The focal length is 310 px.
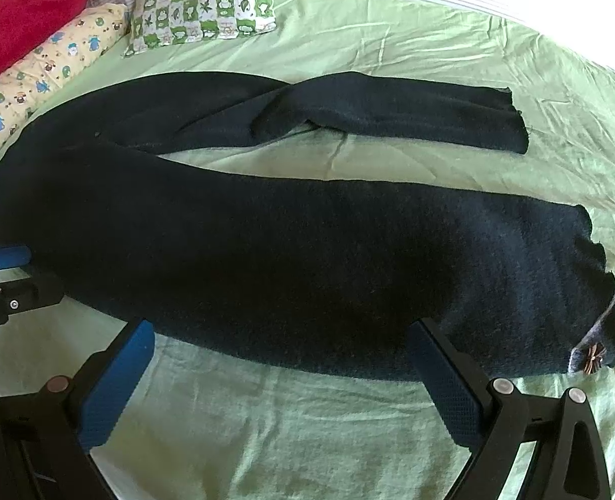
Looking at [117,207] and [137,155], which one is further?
[137,155]

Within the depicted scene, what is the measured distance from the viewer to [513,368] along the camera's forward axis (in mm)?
111

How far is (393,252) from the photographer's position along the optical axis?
156mm

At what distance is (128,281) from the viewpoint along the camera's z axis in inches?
6.96

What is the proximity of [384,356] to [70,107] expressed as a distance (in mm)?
475

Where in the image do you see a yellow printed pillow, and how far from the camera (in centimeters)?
(41, 74), 38.9 centimeters

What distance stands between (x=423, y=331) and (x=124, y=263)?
7.30 inches

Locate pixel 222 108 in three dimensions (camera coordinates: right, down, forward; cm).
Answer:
(-8.7, -14.9, 29.2)

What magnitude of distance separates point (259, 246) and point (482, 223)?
0.417 ft

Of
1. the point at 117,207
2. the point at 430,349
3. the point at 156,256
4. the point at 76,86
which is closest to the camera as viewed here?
the point at 430,349

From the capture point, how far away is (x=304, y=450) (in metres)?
0.114

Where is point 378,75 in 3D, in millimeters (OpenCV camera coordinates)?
(90, -208, 325)

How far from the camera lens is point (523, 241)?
0.141 metres

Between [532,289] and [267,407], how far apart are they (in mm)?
141

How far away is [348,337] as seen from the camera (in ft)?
0.452

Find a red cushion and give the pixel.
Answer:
(5, 30)

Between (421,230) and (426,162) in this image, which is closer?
(421,230)

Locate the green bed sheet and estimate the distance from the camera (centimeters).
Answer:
(333, 442), 11.4 centimeters

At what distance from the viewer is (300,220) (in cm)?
18.1

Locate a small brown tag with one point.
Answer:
[592, 353]

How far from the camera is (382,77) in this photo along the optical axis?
29.3cm
